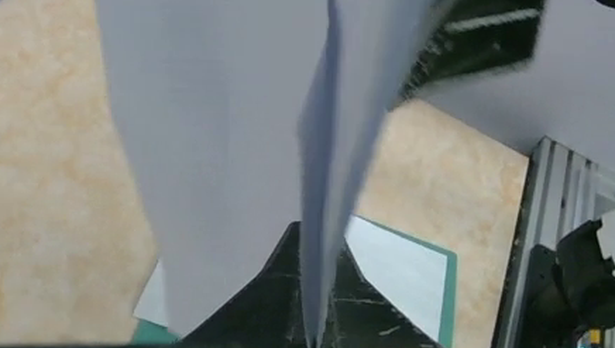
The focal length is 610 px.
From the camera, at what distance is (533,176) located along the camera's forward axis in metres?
0.86

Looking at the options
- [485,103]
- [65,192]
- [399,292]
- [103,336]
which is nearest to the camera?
[103,336]

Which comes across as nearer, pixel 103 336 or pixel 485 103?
pixel 103 336

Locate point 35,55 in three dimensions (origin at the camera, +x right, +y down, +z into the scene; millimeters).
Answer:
(-321, -140, 719)

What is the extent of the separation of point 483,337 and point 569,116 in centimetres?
38.9

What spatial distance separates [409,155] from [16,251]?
482 mm

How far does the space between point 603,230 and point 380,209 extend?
0.811 ft

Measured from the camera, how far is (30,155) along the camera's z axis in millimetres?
635

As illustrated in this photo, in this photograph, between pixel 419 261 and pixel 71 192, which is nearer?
pixel 71 192

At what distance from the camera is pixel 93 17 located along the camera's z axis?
0.79m

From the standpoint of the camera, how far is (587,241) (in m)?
0.61

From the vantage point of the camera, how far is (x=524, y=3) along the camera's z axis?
23.9 cm

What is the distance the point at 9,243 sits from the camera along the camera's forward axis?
0.57m

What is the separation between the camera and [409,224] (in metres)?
0.74

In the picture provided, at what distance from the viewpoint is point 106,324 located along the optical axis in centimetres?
55.4

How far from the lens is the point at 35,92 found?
0.69m

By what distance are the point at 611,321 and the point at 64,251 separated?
1.787 ft

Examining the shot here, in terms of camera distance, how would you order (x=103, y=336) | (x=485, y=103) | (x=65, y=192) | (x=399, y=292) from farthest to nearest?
(x=485, y=103) → (x=399, y=292) → (x=65, y=192) → (x=103, y=336)

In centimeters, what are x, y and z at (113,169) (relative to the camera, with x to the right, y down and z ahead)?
(-20.8, -0.5, 65.6)

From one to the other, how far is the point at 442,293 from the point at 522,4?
496 millimetres

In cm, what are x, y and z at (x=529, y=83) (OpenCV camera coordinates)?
(32.1, -13.1, 87.4)

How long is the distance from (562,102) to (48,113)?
68.4 cm

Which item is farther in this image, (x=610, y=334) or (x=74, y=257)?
(x=610, y=334)
